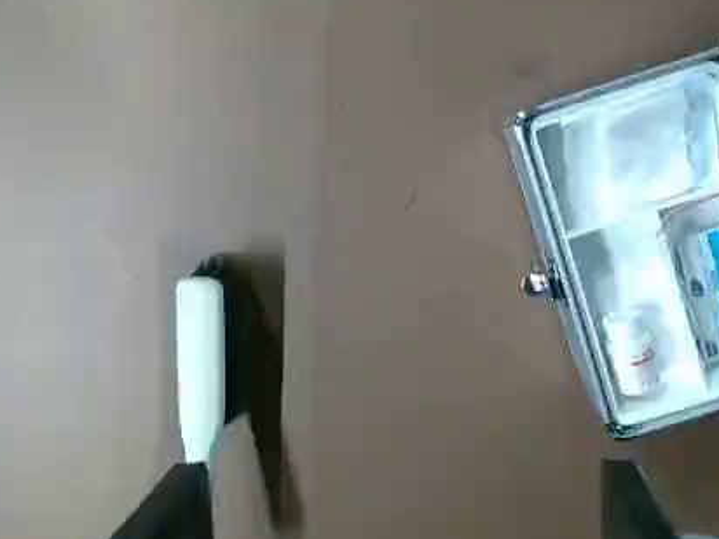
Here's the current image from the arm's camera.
### How long is a straight line from the fingertips to the long white plastic brush near [199, 299], in centimeters? Reply in plain English.
The fingertips are 42.8 centimeters from the long white plastic brush near [199, 299].

